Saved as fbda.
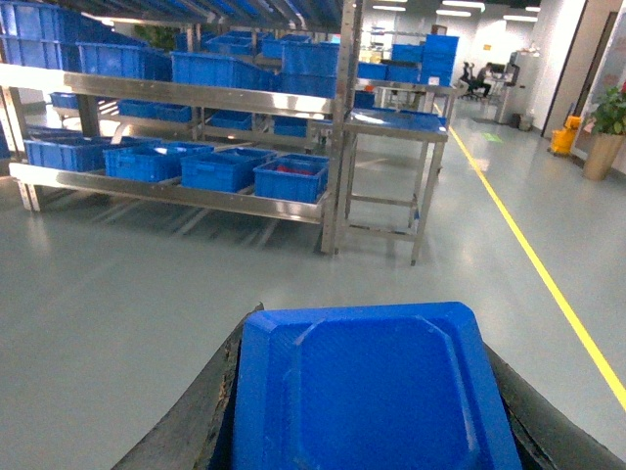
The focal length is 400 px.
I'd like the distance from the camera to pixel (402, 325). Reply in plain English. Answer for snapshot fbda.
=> The distance from the camera to pixel (402, 325) is 7.1 centimetres.
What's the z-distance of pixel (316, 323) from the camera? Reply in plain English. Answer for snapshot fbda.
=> From the lens, pixel (316, 323) is about 7.0 centimetres away.
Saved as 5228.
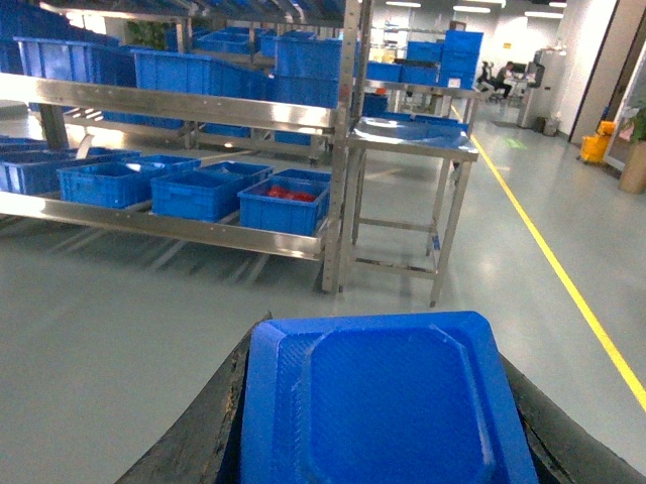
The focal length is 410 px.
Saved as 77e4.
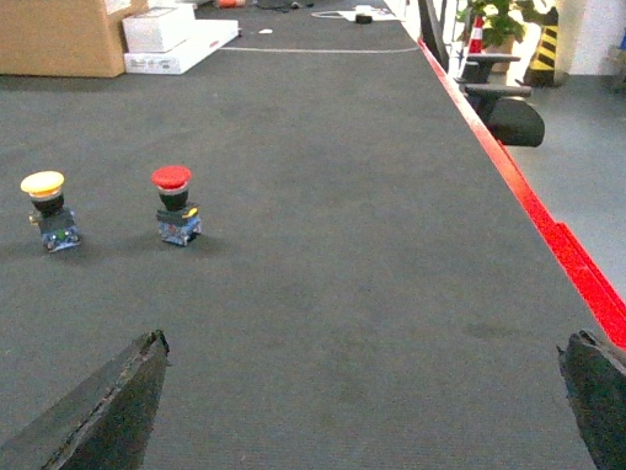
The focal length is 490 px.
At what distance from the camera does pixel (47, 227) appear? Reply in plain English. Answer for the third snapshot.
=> Measured from the camera, pixel (47, 227) is 50.5 centimetres away.
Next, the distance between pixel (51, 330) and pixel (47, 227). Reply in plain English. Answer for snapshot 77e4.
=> The estimated distance from pixel (47, 227) to pixel (51, 330) is 13.2 centimetres.
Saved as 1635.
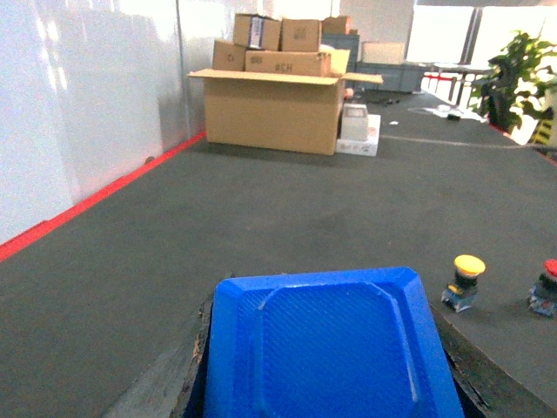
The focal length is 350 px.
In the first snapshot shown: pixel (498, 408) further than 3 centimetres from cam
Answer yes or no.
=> yes
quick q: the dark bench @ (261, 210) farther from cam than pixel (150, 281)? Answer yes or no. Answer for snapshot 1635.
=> yes
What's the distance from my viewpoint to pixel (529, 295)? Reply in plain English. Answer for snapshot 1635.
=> Pixel (529, 295) appears at a camera distance of 53.5 centimetres.
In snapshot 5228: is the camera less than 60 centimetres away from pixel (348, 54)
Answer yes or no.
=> no
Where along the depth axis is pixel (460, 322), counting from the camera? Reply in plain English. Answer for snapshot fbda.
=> The range from the camera to pixel (460, 322) is 7.4 centimetres.
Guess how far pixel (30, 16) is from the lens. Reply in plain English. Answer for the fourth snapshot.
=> Along the camera's viewing axis, pixel (30, 16) is 63.8 centimetres out.
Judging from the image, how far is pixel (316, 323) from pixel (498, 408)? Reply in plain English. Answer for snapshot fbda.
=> distance from pixel (316, 323) to pixel (498, 408) is roughly 3.4 centimetres
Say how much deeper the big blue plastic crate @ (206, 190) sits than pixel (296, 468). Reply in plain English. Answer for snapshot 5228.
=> Subtracting the depth of pixel (296, 468) from that of the big blue plastic crate @ (206, 190) gives 178.2 centimetres.
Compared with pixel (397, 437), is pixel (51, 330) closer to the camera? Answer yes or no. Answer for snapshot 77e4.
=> no
